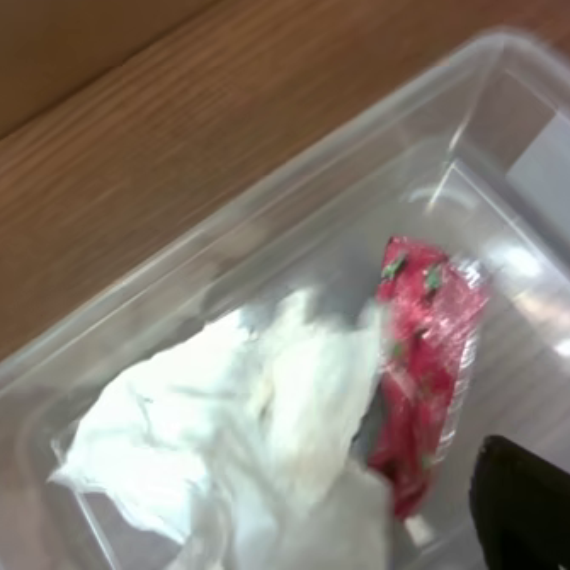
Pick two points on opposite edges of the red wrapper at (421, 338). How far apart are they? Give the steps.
Real span ≈ 12.3 cm
Endpoints: (391, 481), (440, 251)
Span in the image = √((440 - 391)² + (481 - 251)²) = 235 px
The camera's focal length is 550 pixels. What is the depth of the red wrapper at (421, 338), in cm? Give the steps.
Distance from the camera = focal length · real span / span in the image = 550 · 12.3 / 235 = 28.8 cm
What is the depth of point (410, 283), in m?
0.297
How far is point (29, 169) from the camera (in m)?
0.379
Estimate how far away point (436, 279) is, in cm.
29.4
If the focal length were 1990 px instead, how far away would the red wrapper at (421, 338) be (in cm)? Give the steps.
Distance from the camera = focal length · real span / span in the image = 1990 · 12.3 / 235 = 104.2 cm
